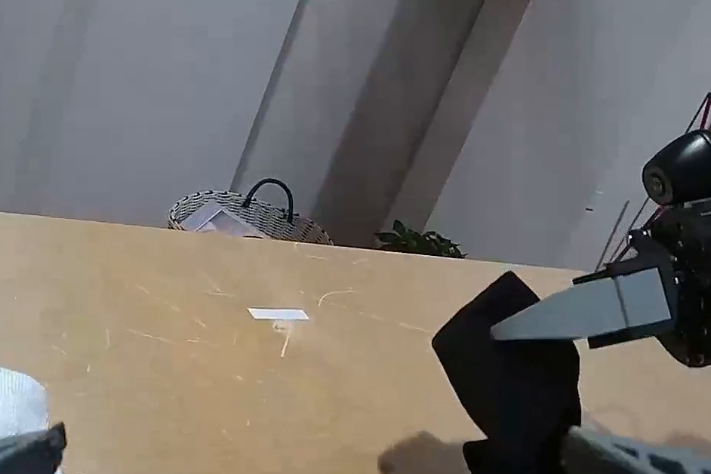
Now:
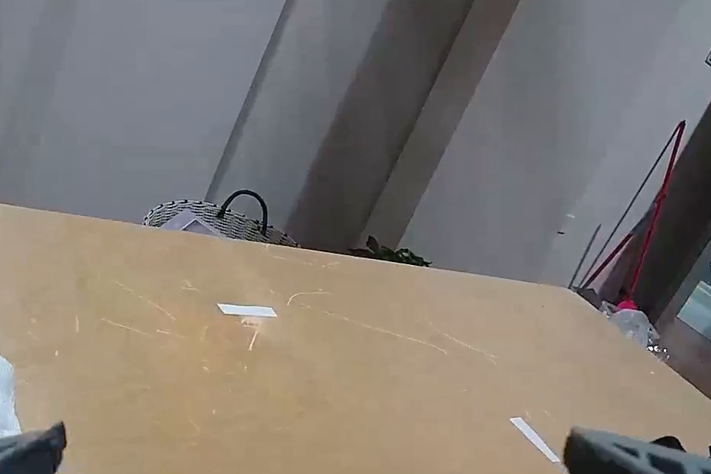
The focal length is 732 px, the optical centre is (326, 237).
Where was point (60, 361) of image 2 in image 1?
[90, 377]
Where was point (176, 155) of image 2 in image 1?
[199, 146]
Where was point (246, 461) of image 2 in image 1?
[281, 473]
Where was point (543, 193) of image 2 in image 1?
[571, 170]
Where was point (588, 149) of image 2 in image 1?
[615, 124]
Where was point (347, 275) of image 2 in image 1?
[376, 271]
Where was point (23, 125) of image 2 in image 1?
[46, 122]
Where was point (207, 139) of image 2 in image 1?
[229, 129]
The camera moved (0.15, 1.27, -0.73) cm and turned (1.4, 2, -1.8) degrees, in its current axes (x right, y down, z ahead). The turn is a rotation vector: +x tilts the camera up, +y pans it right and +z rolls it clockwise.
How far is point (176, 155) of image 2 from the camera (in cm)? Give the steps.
Same point in image 1: (199, 146)
Lens distortion: small
Without the rotation = (199, 146) rotated by (-1.4, -2, 1.8) degrees = (176, 159)
Disparity in y = 159 - 155 = 4 px, too small to triangulate
Depth by eye ≈ 191.6 cm
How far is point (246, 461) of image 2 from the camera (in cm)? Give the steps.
Same point in image 1: (281, 473)
Lens distortion: small
Without the rotation = (281, 473) rotated by (-1.4, -2, 1.8) degrees = (247, 492)
Disparity in y = 492 - 461 = 31 px
Pixels from centre = 492 - 237 = 255 px
Depth = (focal length * move down - pixels from centre * move ahead) / disparity = (732 * 1.27 - 255 * (-0.73)) / 31 = (929.64 - (-186.15)) / 31 = 1115.79 / 31 = 36.0 cm
